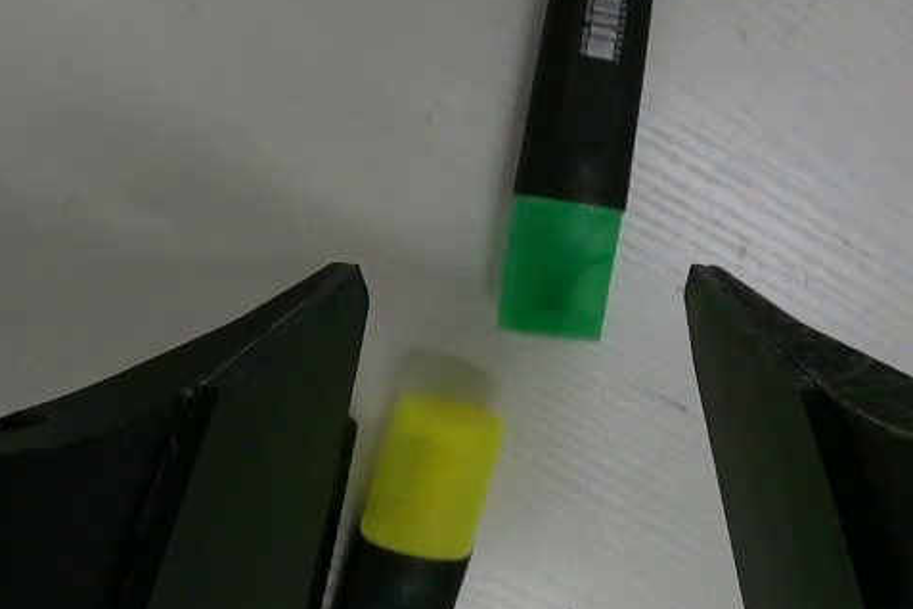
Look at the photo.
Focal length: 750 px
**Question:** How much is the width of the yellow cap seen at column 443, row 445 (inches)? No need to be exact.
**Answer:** 1 in

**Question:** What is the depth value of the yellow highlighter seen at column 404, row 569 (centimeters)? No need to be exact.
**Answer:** 17 cm

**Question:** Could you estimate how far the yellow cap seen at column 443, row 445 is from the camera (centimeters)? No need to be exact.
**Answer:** 17 cm

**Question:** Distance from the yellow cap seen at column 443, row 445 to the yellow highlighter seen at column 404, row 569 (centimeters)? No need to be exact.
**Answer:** 3 cm

